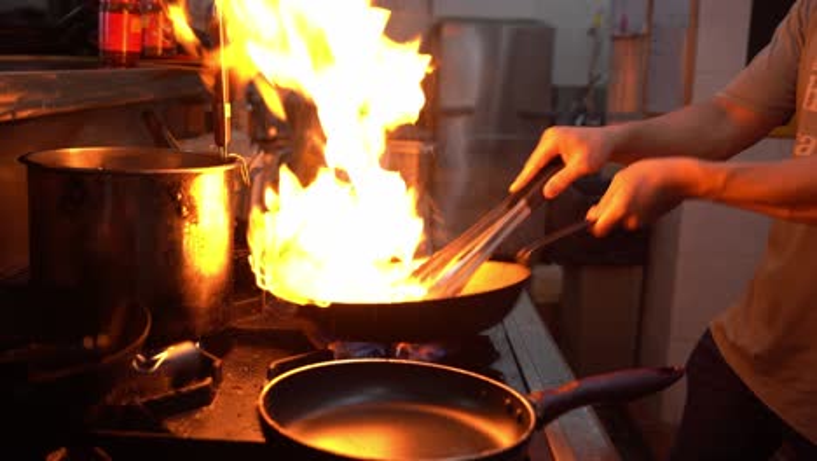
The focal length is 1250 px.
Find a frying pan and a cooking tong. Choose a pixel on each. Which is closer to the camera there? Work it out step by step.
Frying pan: at (435, 313), depth ≈ 126.8 cm
Cooking tong: at (487, 238), depth ≈ 141.0 cm
Compare the depths: 126.8 < 141.0
Answer: frying pan
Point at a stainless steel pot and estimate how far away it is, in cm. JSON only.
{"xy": [137, 233], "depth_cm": 125.3}
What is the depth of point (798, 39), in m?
1.52
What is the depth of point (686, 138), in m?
1.63
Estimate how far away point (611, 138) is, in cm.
157.9
